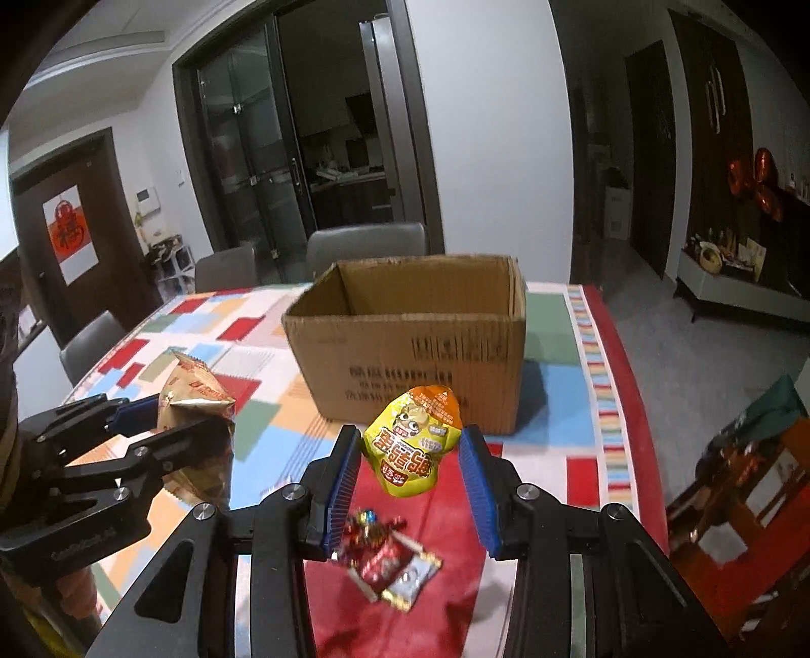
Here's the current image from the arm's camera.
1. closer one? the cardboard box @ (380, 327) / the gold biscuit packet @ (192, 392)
gold biscuit packet
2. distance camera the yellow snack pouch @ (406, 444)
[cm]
11.4
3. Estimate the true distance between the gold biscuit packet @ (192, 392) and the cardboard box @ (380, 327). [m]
0.168
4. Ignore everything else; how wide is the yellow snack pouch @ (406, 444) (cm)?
4.0
